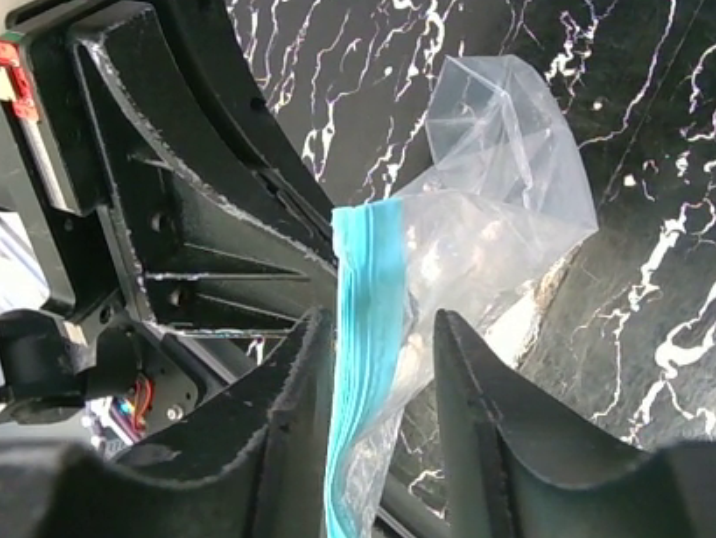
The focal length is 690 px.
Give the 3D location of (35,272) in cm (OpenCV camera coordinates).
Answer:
(-35.8, 0.3, 77.7)

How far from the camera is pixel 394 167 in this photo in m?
0.485

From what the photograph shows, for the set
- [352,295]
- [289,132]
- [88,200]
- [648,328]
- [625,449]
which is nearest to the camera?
[625,449]

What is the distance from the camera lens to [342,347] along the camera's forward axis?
0.547ft

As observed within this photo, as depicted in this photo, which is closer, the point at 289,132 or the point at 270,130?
the point at 270,130

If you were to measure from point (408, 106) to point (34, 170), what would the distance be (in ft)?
1.085

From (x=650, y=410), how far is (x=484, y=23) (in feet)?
0.857

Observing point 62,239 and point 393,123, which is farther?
point 393,123

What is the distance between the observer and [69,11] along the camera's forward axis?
0.163 meters

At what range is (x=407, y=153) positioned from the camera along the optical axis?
47.8 cm

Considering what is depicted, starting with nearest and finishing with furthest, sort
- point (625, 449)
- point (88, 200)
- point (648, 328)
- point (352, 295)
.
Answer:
1. point (625, 449)
2. point (352, 295)
3. point (88, 200)
4. point (648, 328)

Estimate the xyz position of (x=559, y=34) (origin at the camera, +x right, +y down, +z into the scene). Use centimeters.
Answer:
(12.4, -14.4, 40.8)

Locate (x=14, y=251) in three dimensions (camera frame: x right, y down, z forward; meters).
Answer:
(-0.394, -0.021, 0.803)

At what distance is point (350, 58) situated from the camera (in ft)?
1.655

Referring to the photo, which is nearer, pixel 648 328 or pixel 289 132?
pixel 648 328

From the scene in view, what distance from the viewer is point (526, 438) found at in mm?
79

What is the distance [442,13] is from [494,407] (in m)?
0.415

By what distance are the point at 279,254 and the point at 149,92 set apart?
0.193ft

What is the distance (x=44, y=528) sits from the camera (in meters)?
0.034

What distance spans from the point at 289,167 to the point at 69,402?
454mm

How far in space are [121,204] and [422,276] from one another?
0.277 ft

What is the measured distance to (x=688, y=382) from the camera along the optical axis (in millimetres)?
374

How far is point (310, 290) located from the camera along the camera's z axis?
208mm
